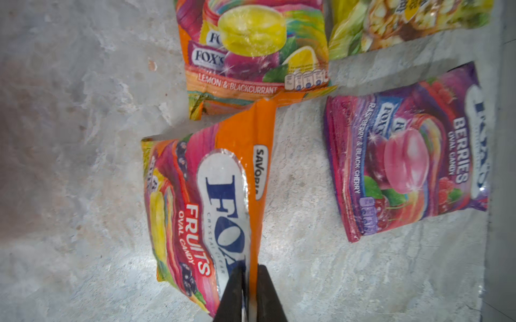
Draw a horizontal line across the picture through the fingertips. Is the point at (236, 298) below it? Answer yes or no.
yes
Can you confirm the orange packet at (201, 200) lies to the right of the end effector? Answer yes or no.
no
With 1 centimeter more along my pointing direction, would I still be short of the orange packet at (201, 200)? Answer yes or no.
yes
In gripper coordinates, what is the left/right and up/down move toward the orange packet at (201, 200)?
left 1.1 inches; up 1.0 inches
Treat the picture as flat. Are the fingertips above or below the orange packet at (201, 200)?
below
